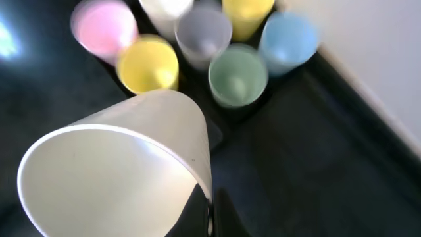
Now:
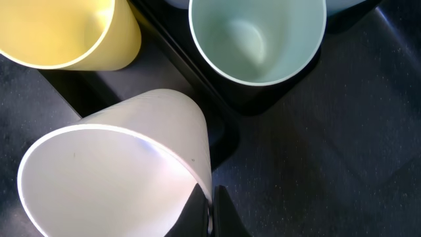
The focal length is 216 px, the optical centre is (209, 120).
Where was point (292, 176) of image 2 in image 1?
[264, 166]
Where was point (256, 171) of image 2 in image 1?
[242, 162]
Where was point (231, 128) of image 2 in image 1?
[227, 134]
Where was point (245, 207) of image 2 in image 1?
[235, 185]
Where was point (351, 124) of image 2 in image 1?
[297, 135]
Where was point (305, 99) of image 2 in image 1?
[270, 120]
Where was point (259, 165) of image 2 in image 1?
[243, 158]
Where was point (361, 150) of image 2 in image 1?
[305, 151]
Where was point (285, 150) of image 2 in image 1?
[259, 149]
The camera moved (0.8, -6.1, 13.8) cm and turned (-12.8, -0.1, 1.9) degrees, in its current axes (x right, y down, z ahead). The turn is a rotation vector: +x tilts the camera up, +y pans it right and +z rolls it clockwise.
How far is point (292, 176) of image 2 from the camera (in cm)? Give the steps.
Same point in image 1: (264, 166)
Lens distortion: small
With the camera's turn undone = (264, 166) rotated by (12.8, 0.1, -1.9) degrees = (264, 115)
Parallax in y = 115 - 176 = -61 px
Pixels from centre = 115 - 120 = -5 px
Depth = (focal length × move down - pixels from centre × move ahead) / parallax = (216 × (-6.1) - (-5) × 13.8) / (-61) = (-1317.6 - (-69)) / (-61) = -1248.6 / (-61) = 20.5 cm
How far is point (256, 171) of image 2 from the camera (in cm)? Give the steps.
Same point in image 1: (242, 162)
Lens distortion: small
With the camera's turn undone = (242, 162) rotated by (12.8, 0.1, -1.9) degrees = (242, 112)
Parallax in y = 112 - 171 = -59 px
Pixels from centre = 112 - 120 = -8 px
Depth = (focal length × move down - pixels from centre × move ahead) / parallax = (216 × (-6.1) - (-8) × 13.8) / (-59) = (-1317.6 - (-110.4)) / (-59) = -1207.2 / (-59) = 20.5 cm
